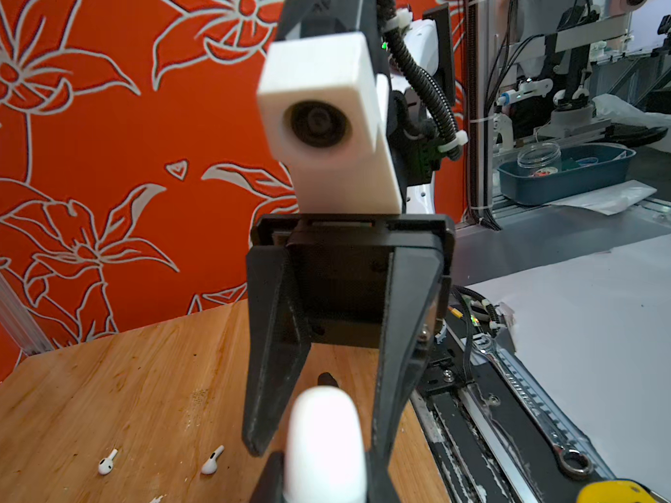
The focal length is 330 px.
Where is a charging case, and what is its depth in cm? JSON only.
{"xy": [324, 456], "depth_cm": 7.5}
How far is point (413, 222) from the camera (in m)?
0.155
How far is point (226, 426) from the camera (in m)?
0.403
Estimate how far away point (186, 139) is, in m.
0.610
